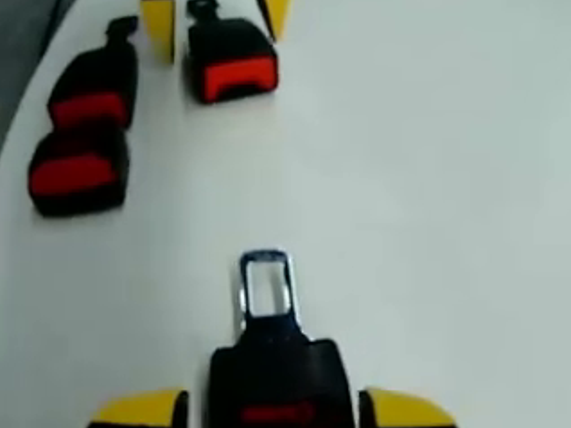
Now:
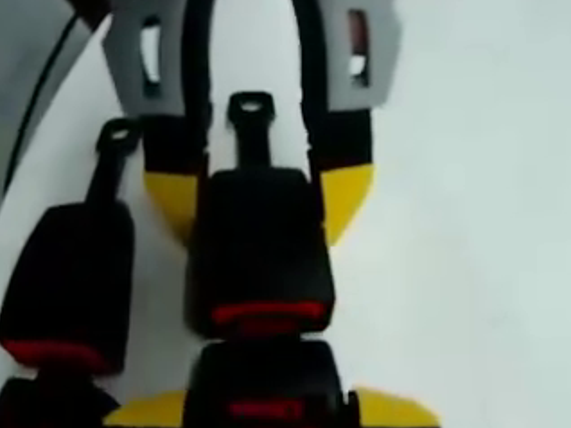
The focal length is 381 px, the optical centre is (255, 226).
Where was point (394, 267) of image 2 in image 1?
[314, 74]
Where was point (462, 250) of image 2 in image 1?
[366, 69]
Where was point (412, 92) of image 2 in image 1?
out of view
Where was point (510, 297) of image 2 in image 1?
[407, 94]
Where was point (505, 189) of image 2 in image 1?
[404, 43]
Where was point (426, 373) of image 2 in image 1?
[341, 125]
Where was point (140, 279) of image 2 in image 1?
[143, 90]
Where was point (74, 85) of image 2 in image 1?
[81, 8]
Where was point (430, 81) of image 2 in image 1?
out of view
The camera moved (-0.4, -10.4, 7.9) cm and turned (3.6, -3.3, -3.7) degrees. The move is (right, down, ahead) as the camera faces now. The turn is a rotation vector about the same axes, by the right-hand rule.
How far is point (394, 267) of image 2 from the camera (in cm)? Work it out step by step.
In image 1: (314, 74)
Lens distortion: too large to triangulate
Depth by eye ≈ 16.9 cm
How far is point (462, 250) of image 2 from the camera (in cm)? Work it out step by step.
In image 1: (366, 69)
Lens distortion: too large to triangulate
Depth by eye ≈ 17.3 cm
